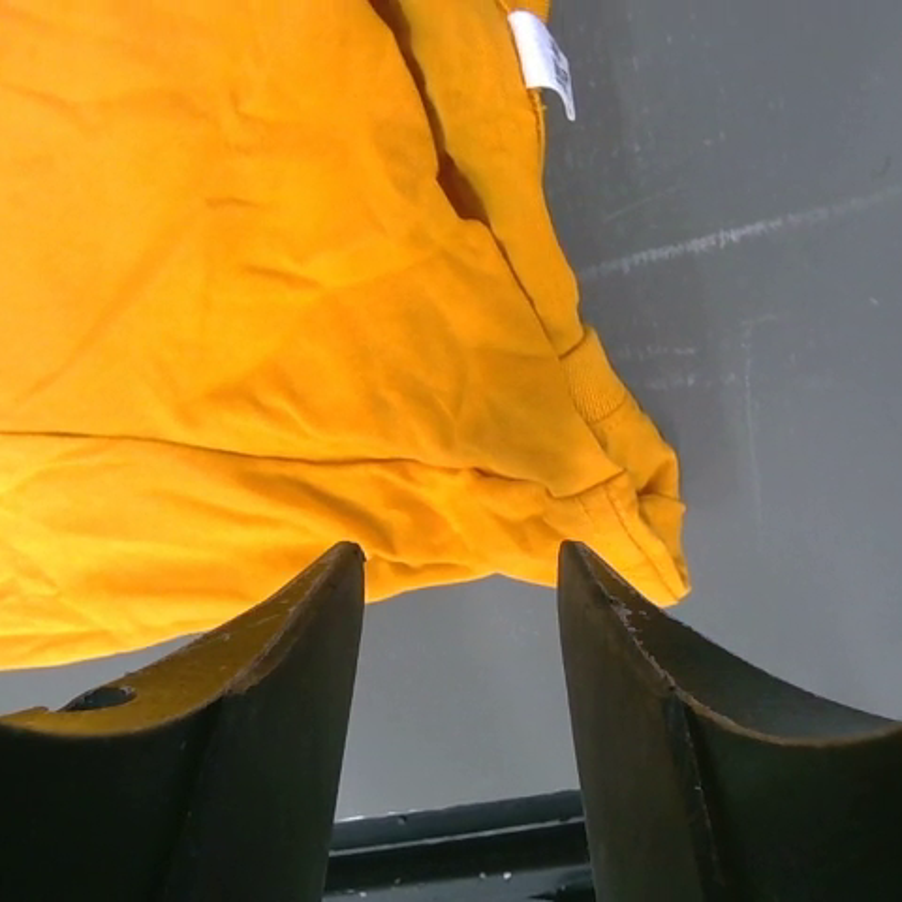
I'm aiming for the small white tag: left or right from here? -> right
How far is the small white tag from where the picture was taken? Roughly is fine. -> 0.14 m
